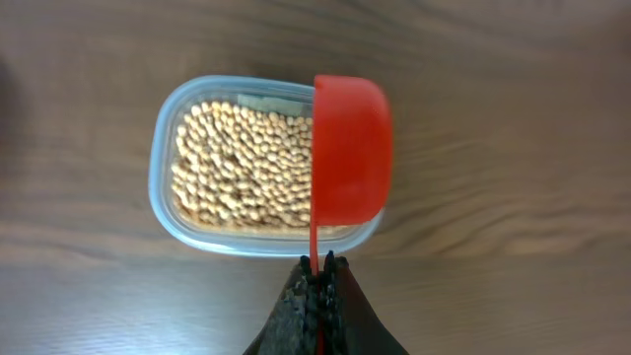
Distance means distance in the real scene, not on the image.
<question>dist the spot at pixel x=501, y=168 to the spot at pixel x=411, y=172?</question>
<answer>about 11.1 centimeters</answer>
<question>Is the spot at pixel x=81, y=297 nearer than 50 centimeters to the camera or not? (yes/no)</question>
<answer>yes</answer>
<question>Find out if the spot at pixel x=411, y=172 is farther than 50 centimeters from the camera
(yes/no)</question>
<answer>no</answer>
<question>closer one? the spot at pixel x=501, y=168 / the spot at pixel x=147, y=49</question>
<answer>the spot at pixel x=147, y=49</answer>
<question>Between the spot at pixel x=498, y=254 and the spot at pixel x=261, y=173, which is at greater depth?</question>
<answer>the spot at pixel x=498, y=254</answer>
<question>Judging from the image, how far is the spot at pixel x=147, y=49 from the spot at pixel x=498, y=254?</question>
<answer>about 39.6 centimeters</answer>
